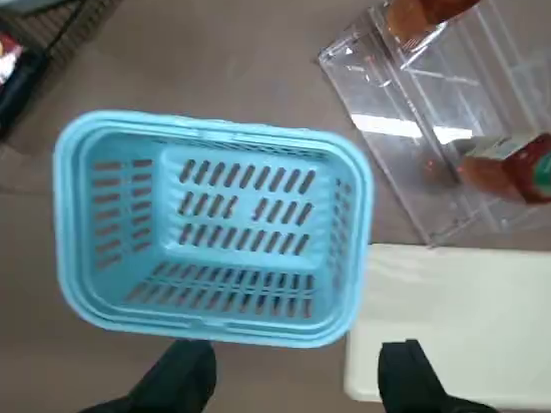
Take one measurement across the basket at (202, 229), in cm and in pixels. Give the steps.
True span ≈ 31.9 cm
Edges: (55, 214), (365, 245)
Span in pixels = √((365 − 55)² + (245 − 214)²) = 312 px
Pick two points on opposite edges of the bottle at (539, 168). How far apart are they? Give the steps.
True span ≈ 6.7 cm
Edges: (538, 204), (541, 133)
Span in pixels = √((541 − 538)² + (204 − 133)²) = 71 px
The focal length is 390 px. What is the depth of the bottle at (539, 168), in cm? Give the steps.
Distance = focal length × true span / span in pixels = 390 × 6.7 / 71 = 36.8 cm
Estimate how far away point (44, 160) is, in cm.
56.1
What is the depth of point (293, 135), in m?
0.380
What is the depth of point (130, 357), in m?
0.626
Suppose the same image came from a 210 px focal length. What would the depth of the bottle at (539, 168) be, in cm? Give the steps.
Distance = focal length × true span / span in pixels = 210 × 6.7 / 71 = 19.8 cm
